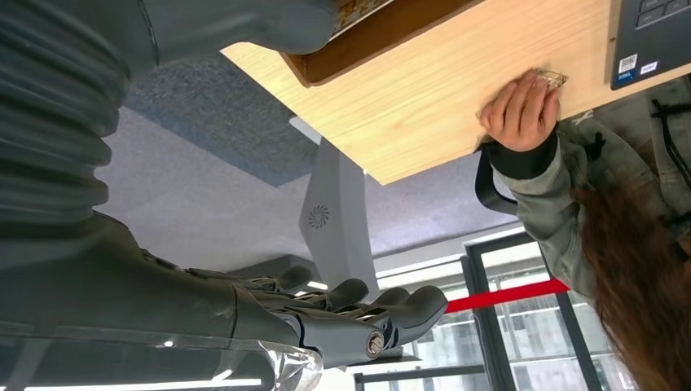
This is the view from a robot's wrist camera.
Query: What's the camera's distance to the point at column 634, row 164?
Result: 26 inches
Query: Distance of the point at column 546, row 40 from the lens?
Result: 17 inches
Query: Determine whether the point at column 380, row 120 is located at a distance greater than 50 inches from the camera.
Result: No
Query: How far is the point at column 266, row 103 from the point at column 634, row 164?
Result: 62 inches
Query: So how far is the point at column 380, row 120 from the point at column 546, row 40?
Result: 9 inches
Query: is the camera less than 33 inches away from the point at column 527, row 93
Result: Yes
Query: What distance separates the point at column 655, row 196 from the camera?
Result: 24 inches
